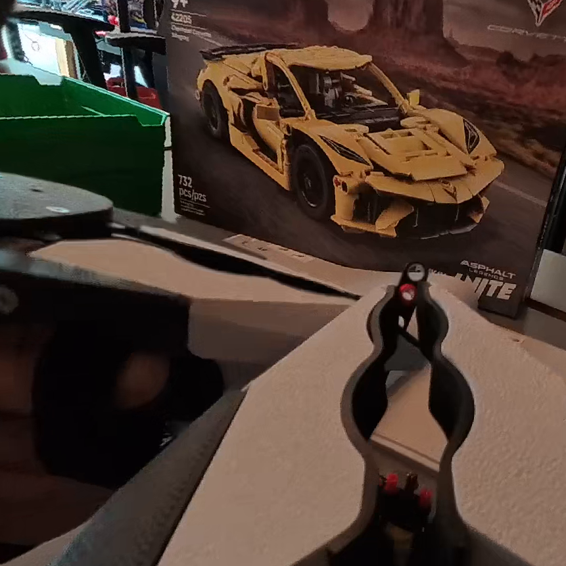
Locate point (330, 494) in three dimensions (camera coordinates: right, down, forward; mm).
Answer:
(7, 31, 73)

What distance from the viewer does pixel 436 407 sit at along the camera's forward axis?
0.103m

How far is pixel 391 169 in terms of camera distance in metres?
0.466

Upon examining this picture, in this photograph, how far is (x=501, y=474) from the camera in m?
0.070

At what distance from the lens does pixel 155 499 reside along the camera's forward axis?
0.258ft

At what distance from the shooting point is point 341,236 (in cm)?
51.6

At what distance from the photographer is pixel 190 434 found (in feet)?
0.295

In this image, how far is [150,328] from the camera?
0.139 meters

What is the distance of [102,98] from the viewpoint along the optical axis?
2.212ft

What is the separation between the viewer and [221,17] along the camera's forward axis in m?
0.522
